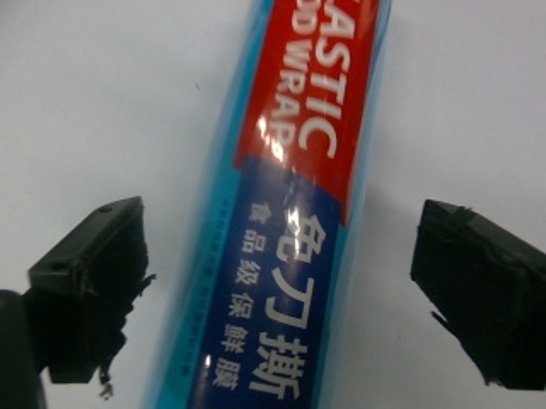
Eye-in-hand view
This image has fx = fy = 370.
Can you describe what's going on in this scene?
A long red and blue package of plastic food wrap with white English and Chinese lettering lies on a plain, pale surface. Two black gripper fingers with frayed edges are open on either side of it.

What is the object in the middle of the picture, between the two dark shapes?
A package of plastic food wrap.

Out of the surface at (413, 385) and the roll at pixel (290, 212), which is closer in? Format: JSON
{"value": "roll at pixel (290, 212)"}

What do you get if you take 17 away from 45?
Taking 17 away from 45 leaves 28.

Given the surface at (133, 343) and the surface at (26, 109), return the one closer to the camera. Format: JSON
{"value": "surface at (133, 343)"}

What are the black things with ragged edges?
The gripper's fingers.

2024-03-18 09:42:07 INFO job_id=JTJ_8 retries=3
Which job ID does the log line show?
The job ID is JTJ_8.

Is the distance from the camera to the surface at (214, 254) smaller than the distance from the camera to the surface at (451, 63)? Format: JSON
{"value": true}

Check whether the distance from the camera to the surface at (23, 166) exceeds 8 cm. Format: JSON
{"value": true}

